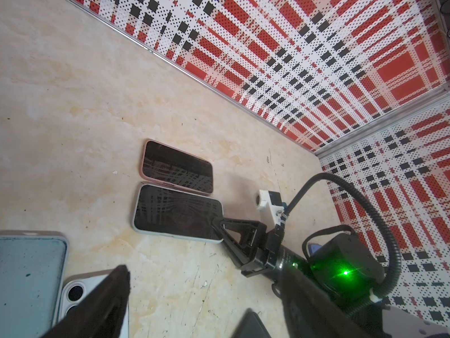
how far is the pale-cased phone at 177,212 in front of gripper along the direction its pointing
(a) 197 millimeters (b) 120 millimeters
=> a
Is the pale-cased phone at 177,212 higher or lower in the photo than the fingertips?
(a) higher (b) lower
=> a
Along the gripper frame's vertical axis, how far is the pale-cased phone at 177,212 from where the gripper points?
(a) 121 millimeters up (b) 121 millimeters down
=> b
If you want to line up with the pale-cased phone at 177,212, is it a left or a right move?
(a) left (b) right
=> a
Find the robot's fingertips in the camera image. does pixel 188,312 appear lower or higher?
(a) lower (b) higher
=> a
